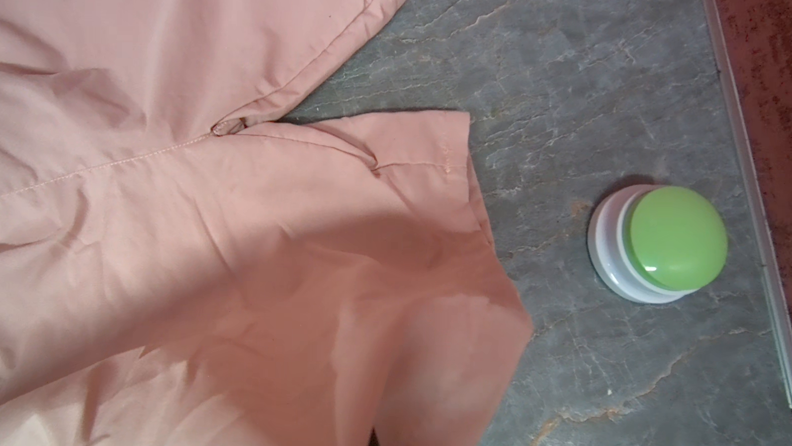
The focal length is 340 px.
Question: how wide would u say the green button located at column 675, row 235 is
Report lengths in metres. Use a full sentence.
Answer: Side to side, the width of the green button located at column 675, row 235 is about 0.069 m.

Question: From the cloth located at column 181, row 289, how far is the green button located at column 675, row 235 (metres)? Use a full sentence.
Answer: The direct distance between the cloth located at column 181, row 289 and the green button located at column 675, row 235 works out to 0.351 m.

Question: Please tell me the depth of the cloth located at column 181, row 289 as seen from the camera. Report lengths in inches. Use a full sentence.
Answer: The estimated depth of the cloth located at column 181, row 289 from the camera is 9.4 in.

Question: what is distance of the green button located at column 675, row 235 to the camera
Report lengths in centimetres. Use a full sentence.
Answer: The depth of the green button located at column 675, row 235 is 23.5 cm.

